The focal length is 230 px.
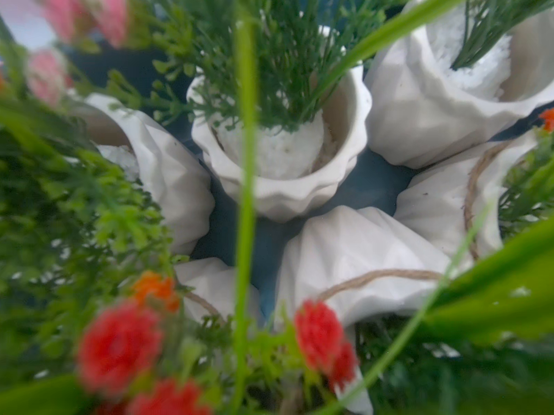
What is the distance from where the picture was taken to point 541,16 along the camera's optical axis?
0.12 metres

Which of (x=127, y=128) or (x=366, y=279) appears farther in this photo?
(x=127, y=128)

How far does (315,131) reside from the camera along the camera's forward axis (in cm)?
12.7

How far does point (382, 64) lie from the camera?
139mm

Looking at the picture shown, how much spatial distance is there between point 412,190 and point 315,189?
0.323ft

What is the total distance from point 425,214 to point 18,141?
17.0cm

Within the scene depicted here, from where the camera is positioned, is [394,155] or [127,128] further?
[394,155]

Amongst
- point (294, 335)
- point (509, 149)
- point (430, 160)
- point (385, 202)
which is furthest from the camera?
point (385, 202)

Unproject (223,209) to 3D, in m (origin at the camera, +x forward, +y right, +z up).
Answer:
(0.187, -0.041, -0.002)

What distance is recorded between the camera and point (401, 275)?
8.2 centimetres

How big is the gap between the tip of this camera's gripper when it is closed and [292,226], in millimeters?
97

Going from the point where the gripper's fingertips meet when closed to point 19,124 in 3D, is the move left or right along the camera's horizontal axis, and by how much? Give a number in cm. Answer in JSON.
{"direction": "left", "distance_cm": 5.8}

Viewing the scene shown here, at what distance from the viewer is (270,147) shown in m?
0.12

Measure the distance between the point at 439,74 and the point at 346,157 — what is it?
2.48 inches

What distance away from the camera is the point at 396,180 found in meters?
0.18

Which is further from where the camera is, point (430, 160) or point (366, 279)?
point (430, 160)

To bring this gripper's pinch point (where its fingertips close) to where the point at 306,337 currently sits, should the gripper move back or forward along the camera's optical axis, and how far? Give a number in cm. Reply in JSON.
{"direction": "back", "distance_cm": 3.5}

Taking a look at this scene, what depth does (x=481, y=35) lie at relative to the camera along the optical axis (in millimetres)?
105

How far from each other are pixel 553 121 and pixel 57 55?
164mm

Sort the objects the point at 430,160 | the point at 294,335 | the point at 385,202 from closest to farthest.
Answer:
the point at 294,335 < the point at 430,160 < the point at 385,202

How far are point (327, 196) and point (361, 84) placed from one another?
53 mm

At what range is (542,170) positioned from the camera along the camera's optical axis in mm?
82

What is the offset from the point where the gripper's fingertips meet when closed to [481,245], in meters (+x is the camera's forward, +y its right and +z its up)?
(0.007, 0.088, 0.035)

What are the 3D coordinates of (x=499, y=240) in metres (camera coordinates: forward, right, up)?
(0.099, 0.100, -0.014)

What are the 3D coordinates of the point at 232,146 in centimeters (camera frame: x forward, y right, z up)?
(11.5, -2.1, 2.8)

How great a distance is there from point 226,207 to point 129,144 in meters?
0.08

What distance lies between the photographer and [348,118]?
0.368 ft
